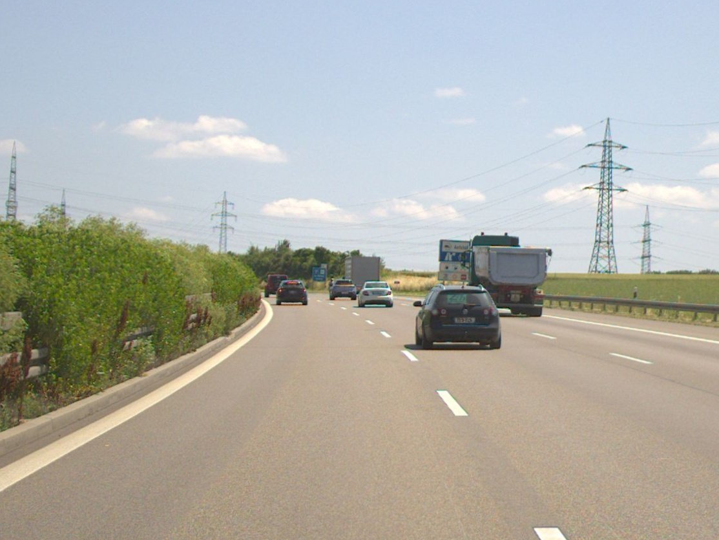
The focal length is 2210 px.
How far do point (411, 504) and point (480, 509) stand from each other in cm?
50

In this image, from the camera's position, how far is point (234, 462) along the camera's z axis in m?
18.4

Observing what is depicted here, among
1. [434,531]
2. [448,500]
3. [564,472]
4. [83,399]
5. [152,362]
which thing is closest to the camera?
[434,531]

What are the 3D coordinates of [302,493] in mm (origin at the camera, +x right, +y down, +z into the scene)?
(-408, 1572, 15735)

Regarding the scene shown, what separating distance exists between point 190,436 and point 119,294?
26.4 ft

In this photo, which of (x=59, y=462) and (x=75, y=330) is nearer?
(x=59, y=462)

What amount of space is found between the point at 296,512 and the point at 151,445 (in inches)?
239

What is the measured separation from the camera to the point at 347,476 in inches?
677

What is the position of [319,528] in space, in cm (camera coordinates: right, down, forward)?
(-25, 157, 1356)

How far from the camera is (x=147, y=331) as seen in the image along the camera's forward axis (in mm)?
32110

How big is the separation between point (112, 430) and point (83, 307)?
3.67 meters

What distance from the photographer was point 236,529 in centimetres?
1349

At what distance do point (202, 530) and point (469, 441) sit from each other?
297 inches

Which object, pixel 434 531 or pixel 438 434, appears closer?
pixel 434 531

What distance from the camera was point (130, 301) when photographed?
96.5 feet

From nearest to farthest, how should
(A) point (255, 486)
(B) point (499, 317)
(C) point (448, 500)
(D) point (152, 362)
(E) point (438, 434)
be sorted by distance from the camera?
1. (C) point (448, 500)
2. (A) point (255, 486)
3. (E) point (438, 434)
4. (D) point (152, 362)
5. (B) point (499, 317)

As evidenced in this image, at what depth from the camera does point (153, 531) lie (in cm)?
1357

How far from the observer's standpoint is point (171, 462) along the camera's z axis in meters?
18.4

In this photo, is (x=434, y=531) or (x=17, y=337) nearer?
(x=434, y=531)

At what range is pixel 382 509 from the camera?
14699 mm

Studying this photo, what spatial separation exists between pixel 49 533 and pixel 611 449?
7605 mm

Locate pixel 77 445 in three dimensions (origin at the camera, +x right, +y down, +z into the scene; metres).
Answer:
(-2.55, 1.57, 20.11)

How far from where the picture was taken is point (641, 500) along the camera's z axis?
1522 cm
